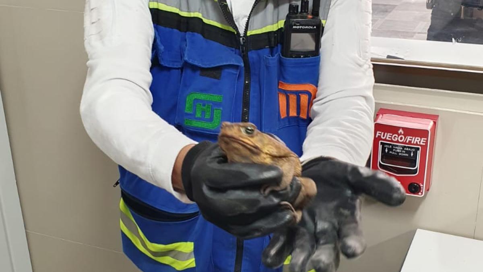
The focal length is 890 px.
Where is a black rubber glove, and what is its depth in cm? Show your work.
Pixel: (331, 216)
Edge pixels: (277, 266), (374, 171)
Apparent span = sqrt((374 - 277)^2 + (266 - 171)^2) = 136 px
Real span: about 17.2 cm
Depth = focal length * real span / apparent span = 890 * 17.2 / 136 = 112.6 cm
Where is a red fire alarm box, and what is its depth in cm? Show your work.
Pixel: (405, 148)
Edge pixels: (395, 110), (417, 195)
Apparent span = sqrt((417 - 395)^2 + (195 - 110)^2) = 88 px
Real span: about 16.1 cm
Depth = focal length * real span / apparent span = 890 * 16.1 / 88 = 162.8 cm
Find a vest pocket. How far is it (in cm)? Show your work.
Pixel: (207, 87)
Edge pixels: (200, 140), (212, 42)
Apparent span = sqrt((212 - 200)^2 + (140 - 42)^2) = 99 px
Real span: about 15.8 cm
Depth = focal length * real span / apparent span = 890 * 15.8 / 99 = 142.0 cm
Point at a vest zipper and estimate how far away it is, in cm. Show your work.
Pixel: (244, 93)
Edge pixels: (225, 0), (241, 271)
Apparent span = sqrt((241 - 225)^2 + (271 - 0)^2) = 271 px
Real span: about 43.7 cm
Depth = focal length * real span / apparent span = 890 * 43.7 / 271 = 143.5 cm
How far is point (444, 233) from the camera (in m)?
1.679
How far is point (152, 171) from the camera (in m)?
1.202
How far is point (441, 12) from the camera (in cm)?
165.9
